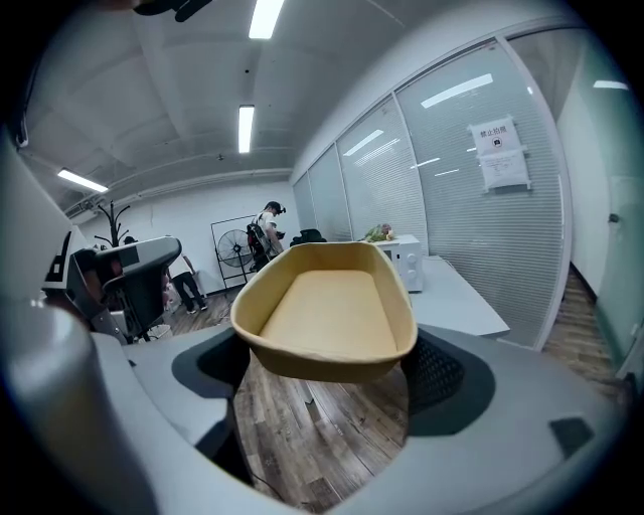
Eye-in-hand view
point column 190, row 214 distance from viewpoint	3.39 m
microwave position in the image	column 409, row 261
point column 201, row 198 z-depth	3.48 m
